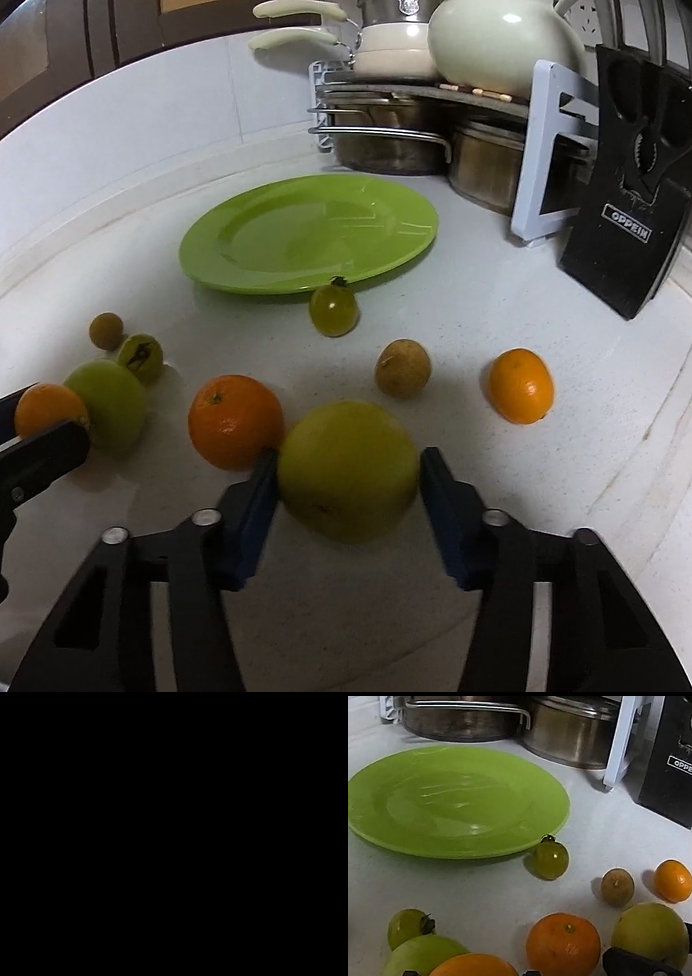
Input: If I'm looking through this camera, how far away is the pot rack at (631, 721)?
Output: 34.5 cm.
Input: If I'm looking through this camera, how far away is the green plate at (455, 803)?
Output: 31.8 cm.
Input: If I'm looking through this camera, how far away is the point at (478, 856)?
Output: 23.4 cm.
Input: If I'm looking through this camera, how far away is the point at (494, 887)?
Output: 23.8 cm.
